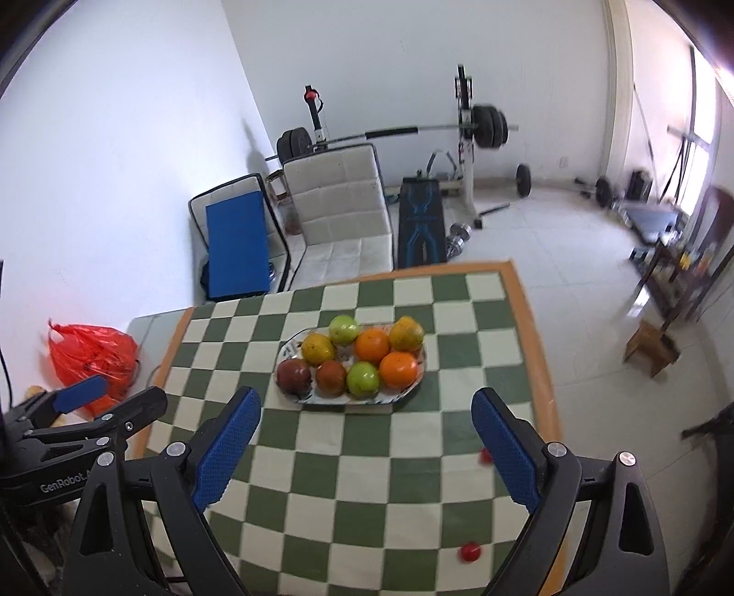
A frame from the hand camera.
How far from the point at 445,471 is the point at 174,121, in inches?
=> Just about 65.4 inches.
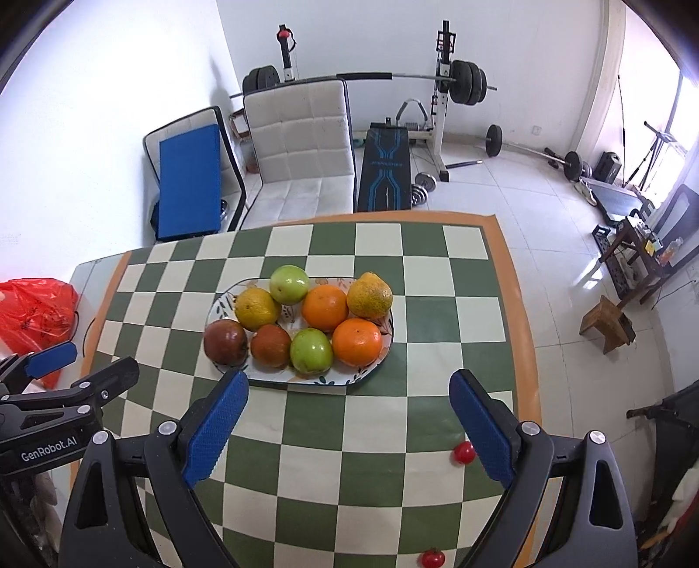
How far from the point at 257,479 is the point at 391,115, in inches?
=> Just about 88.7 inches.
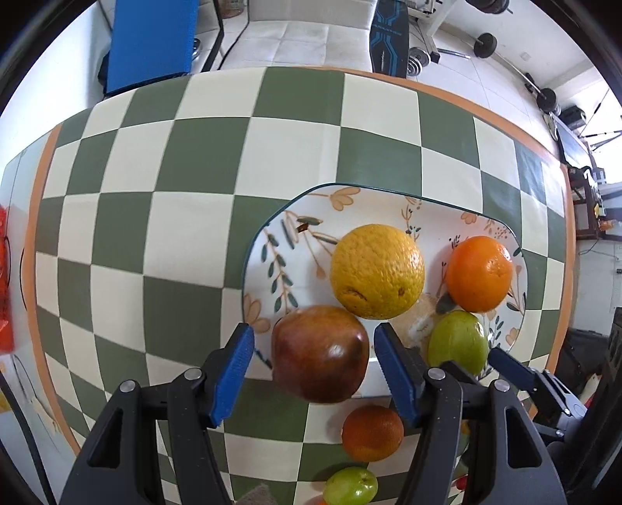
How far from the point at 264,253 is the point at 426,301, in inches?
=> Just about 5.5 inches.
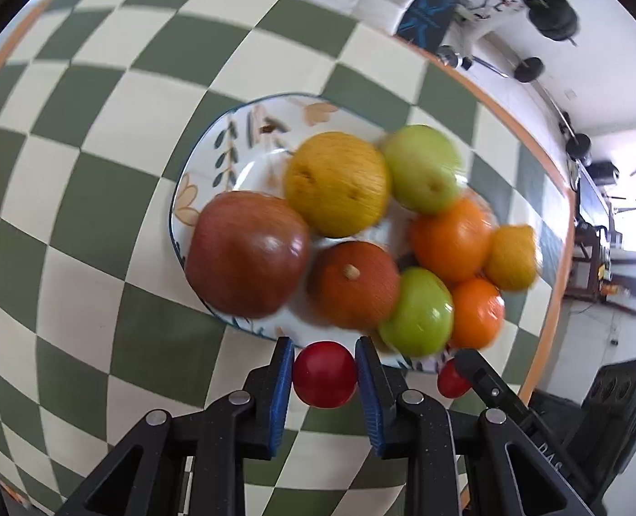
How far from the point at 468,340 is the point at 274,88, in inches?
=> Just about 9.6 inches.
